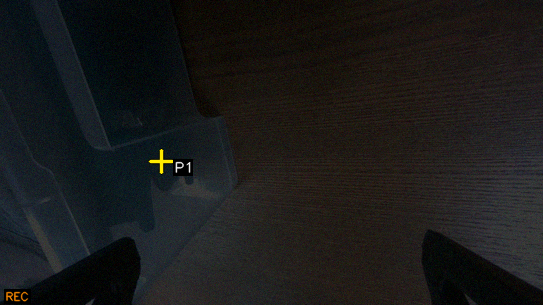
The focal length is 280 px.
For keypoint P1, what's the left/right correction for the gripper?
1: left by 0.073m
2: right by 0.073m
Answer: 1
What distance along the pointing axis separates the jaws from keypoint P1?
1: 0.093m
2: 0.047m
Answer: 1
